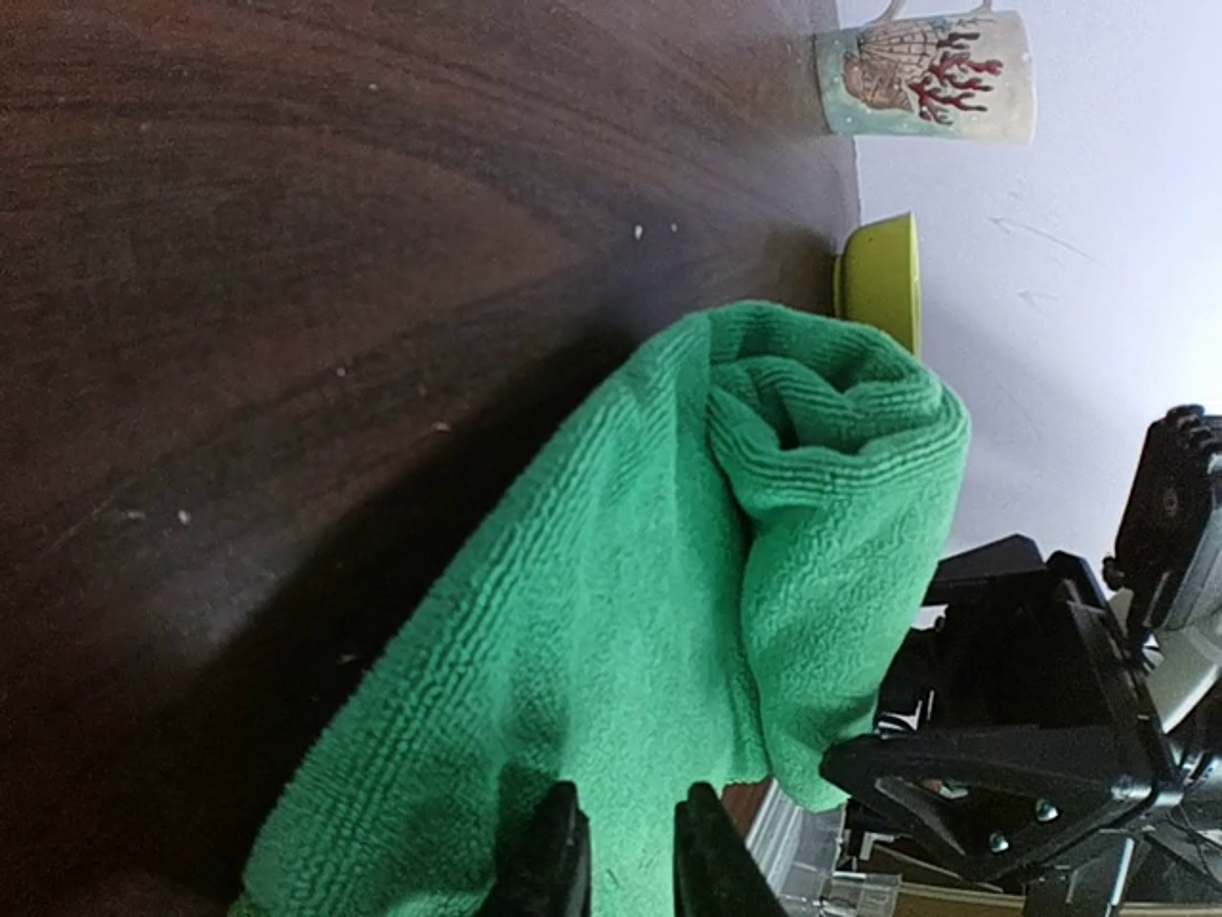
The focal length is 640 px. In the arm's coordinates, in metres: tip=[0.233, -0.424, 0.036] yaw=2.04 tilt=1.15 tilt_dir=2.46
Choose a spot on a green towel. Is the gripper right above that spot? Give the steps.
Green towel: pixel (680, 606)
Spot straight below the gripper: (491, 769)
Error right in the image ≈ 0.042 m
Error up in the image ≈ 0.025 m
Image right, in the arm's axes = (cos(yaw), sin(yaw)) = (cos(2.04), sin(2.04)) = (-0.452, 0.892)
Image up, in the arm's axes = (-sin(yaw), cos(yaw)) = (-0.892, -0.452)
Move = error right × image right + error up × image up = 0.042 × (-0.452, 0.892) + 0.025 × (-0.892, -0.452) = (-0.041, 0.026) m
Goal = tip + move = (0.233, -0.424) + (-0.041, 0.026) = (0.192, -0.398) m
Length of the move = √((-0.041)² + 0.026²) = 0.049 m
Lined up (within 0.02 m)? 0.049 ≥ 0.02, so no
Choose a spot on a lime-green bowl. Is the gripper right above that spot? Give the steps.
Lime-green bowl: pixel (875, 281)
Spot straight below the gripper: (491, 769)
Error right in the image ≈ 0.300 m
Error up in the image ≈ 0.158 m
Image right, in the arm's axes = (cos(yaw), sin(yaw)) = (cos(2.04), sin(2.04)) = (-0.452, 0.892)
Image up, in the arm's axes = (-sin(yaw), cos(yaw)) = (-0.892, -0.452)
Move = error right × image right + error up × image up = 0.300 × (-0.452, 0.892) + 0.158 × (-0.892, -0.452) = (-0.277, 0.196) m
Goal = tip + move = (0.233, -0.424) + (-0.277, 0.196) = (-0.044, -0.228) m
Length of the move = √((-0.277)² + 0.196²) = 0.339 m
Lined up (within 0.02 m)? 0.339 ≥ 0.02, so no
